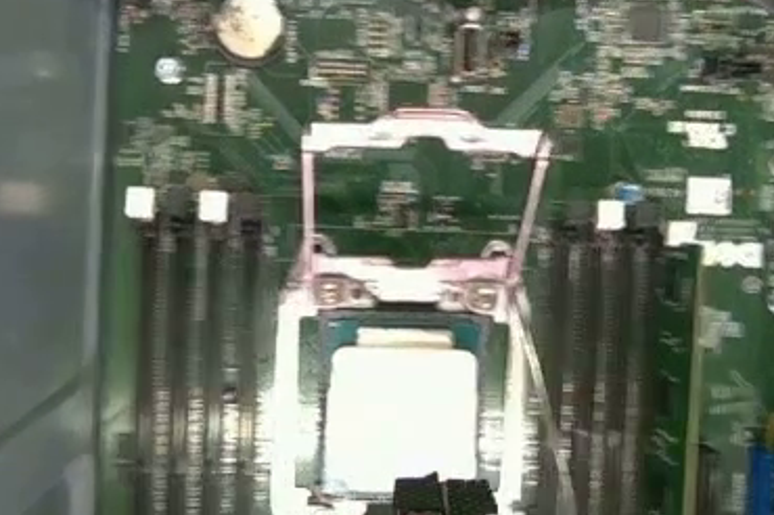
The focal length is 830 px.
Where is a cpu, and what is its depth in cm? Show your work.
Position in the image: (398, 417)
Edges: (327, 419), (477, 419)
Size in the image = 477 − 327 = 150 px
Actual size ≈ 4.6 cm
Depth = focal length × actual size / size in the image = 830 × 4.6 / 150 = 25.5 cm
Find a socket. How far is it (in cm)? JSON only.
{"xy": [296, 407], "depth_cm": 25.4}
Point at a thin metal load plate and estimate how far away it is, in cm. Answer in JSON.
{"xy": [419, 137], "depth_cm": 25.7}
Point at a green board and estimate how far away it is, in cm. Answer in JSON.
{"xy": [649, 84], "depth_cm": 26.2}
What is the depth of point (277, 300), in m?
0.253
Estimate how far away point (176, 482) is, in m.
0.252
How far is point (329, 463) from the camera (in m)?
0.251
